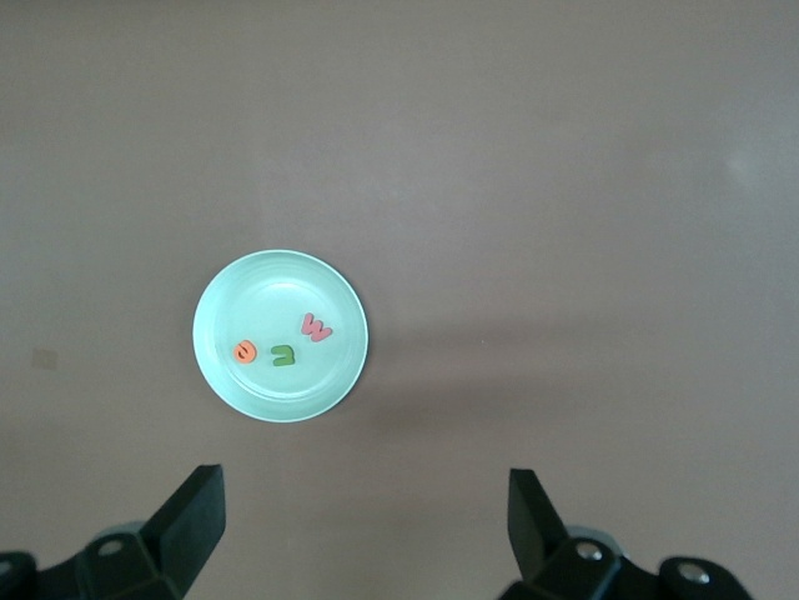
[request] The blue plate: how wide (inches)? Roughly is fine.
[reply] 8
